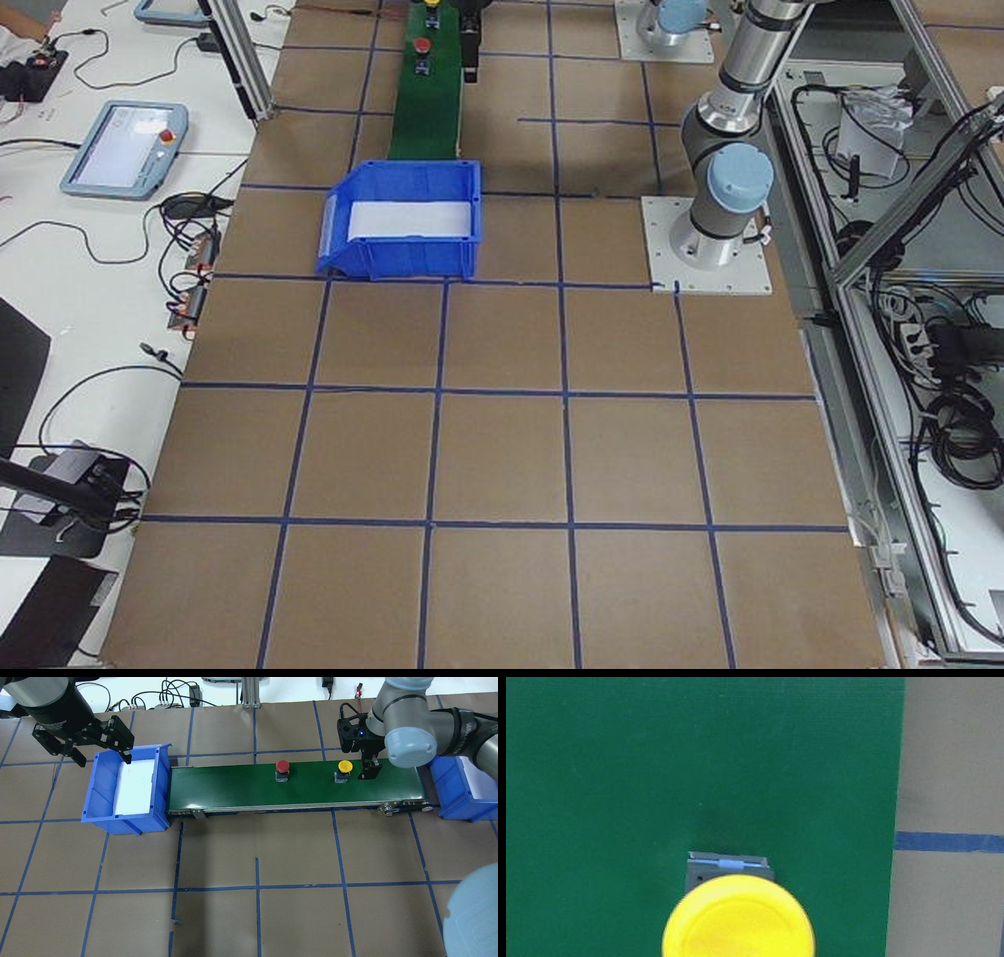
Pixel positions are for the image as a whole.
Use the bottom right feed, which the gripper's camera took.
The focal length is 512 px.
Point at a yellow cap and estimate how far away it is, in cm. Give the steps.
Pixel: (736, 949)
Opposite edges: (662, 949), (814, 949)
Apparent size = 814 - 662 = 152 px
Real size: about 4.7 cm
Distance from the camera = focal length * real size / apparent size = 512 * 4.7 / 152 = 15.8 cm
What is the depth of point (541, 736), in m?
0.186
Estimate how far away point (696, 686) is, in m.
0.187
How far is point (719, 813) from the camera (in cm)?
19.3
